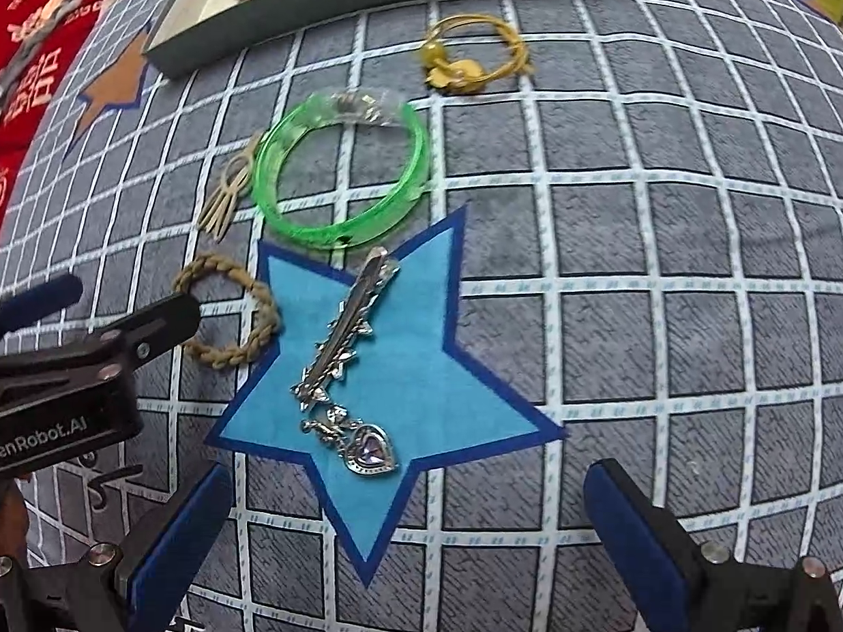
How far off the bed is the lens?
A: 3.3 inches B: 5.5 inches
B
